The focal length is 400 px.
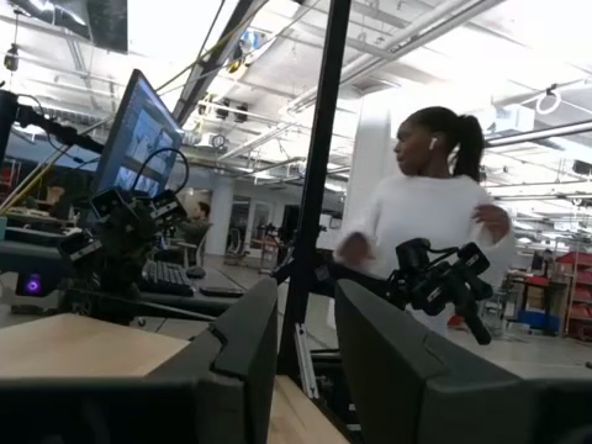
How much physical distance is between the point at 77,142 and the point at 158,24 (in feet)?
9.451

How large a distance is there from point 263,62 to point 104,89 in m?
2.215

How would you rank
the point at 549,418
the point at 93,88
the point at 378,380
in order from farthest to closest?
the point at 93,88 → the point at 378,380 → the point at 549,418

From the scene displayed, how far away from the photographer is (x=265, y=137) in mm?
5320

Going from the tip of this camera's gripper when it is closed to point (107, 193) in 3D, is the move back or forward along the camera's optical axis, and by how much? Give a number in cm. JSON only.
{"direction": "forward", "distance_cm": 46.9}

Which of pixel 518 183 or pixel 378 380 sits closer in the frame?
pixel 378 380

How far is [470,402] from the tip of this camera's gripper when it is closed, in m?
0.065

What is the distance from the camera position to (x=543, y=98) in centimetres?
400.7

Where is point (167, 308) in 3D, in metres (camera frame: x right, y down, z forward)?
(-0.242, 0.163, 0.734)

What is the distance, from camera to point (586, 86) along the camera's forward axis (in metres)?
3.763

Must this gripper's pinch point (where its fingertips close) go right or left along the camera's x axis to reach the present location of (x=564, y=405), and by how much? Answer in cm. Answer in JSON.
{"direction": "right", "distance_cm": 2.0}

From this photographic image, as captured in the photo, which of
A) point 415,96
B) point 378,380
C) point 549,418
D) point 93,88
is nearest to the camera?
point 549,418

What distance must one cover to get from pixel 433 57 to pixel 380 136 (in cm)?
84.4

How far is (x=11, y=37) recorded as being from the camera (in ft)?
13.170

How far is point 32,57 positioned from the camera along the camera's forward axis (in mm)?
4402

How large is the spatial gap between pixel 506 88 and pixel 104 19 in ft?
12.685

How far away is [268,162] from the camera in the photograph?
5342 mm

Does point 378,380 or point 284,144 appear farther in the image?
point 284,144

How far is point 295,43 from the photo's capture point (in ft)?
12.203

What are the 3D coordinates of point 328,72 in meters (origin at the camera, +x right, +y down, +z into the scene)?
(0.066, -0.309, 0.831)

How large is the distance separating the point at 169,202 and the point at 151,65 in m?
4.209

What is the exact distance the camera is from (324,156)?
0.820m

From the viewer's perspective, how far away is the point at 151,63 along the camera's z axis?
13.979 ft

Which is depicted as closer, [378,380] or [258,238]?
[378,380]

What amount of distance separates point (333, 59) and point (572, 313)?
5719 millimetres

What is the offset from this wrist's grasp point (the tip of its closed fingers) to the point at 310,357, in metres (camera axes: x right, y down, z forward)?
(0.020, 0.213, 0.580)

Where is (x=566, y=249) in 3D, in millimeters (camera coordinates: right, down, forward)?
(3500, 362, 5357)
